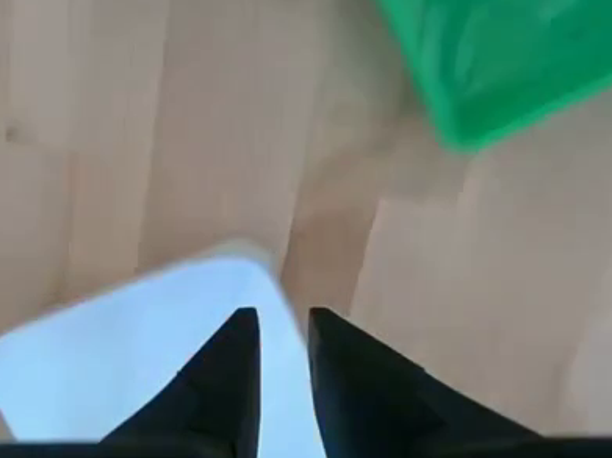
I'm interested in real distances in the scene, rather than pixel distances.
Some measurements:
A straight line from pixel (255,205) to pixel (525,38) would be 17.3 cm long.
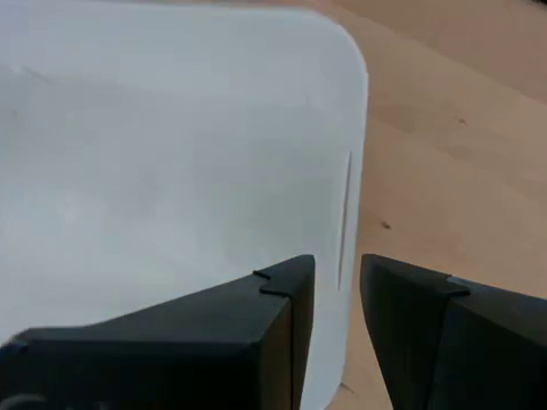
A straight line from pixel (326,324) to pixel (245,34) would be 16.1 cm long.
